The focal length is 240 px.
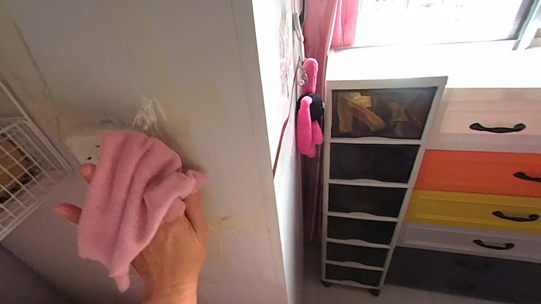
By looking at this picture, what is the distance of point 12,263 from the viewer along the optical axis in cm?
51.9

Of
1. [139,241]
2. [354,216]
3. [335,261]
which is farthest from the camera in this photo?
[335,261]

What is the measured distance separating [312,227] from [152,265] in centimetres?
105.8

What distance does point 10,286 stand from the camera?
50.2 cm

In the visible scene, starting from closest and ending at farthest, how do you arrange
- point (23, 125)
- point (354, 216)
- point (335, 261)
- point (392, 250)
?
point (23, 125)
point (354, 216)
point (392, 250)
point (335, 261)

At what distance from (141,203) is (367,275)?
1.16 metres

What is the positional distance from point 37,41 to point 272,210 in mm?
283

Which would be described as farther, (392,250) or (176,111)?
(392,250)

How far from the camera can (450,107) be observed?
2.061 feet

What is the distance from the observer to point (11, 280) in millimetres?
509

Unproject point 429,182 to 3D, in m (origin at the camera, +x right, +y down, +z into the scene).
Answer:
(0.533, 0.102, 0.800)

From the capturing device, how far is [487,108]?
24.51 inches

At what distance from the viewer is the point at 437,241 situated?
0.93 metres

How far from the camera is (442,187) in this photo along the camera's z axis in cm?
79.8

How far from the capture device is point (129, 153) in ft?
0.70

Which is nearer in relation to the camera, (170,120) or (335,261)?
(170,120)

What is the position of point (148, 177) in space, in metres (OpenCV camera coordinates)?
(-0.110, 0.023, 0.215)

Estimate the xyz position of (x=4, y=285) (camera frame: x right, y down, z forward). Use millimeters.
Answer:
(-553, 278, 495)

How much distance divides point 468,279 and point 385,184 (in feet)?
2.43

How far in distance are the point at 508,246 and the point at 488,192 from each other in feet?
0.99

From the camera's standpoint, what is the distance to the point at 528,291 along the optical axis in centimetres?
102.4

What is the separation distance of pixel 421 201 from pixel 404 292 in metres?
0.69
